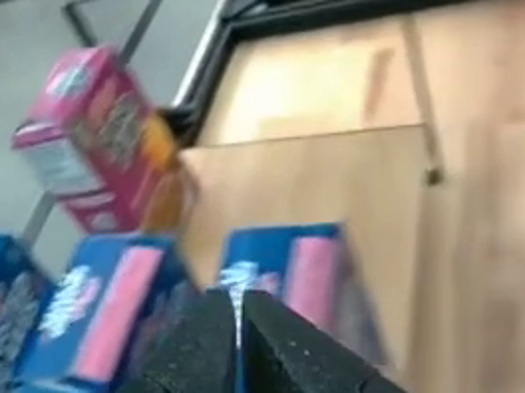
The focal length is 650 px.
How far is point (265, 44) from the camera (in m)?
0.61
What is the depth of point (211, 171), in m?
0.45
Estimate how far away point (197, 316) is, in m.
0.09
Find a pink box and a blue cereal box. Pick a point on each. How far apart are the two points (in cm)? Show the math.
Pink box: at (96, 141), depth ≈ 34.6 cm
Blue cereal box: at (126, 290), depth ≈ 22.9 cm
Difference in the image plane ≈ 6.9 cm
Depth difference = 34.6 - 22.9 = 11.7 cm
Straight-line distance = √(difference in the image plane² + depth difference²) = √(6.9² + 11.7²) = 13.6 cm
